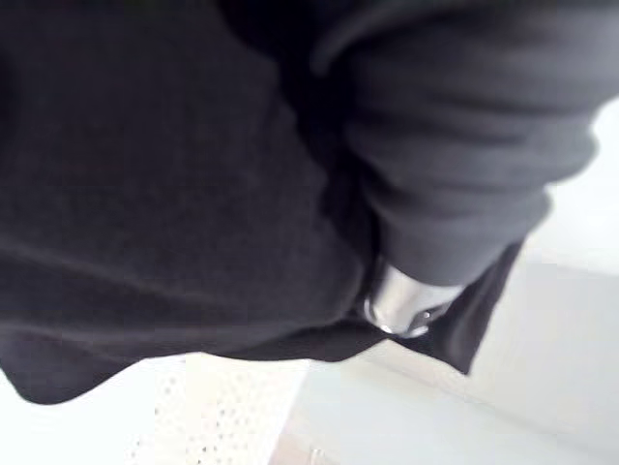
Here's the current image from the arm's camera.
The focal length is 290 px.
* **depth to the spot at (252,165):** 58 mm
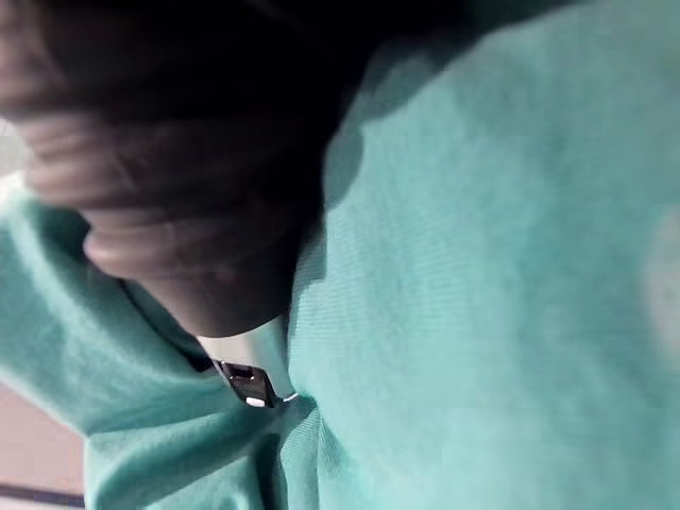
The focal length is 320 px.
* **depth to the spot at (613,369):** 39 mm
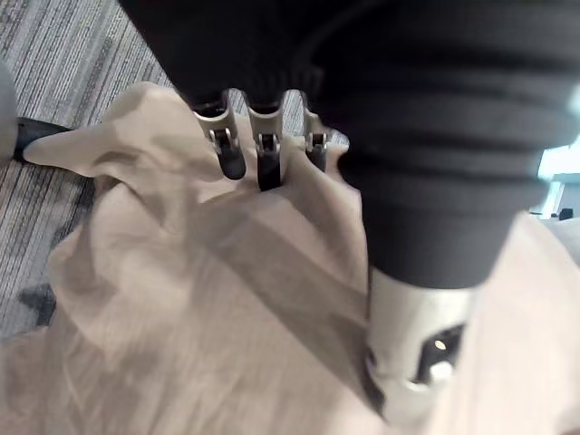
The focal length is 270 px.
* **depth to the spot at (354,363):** 95 mm
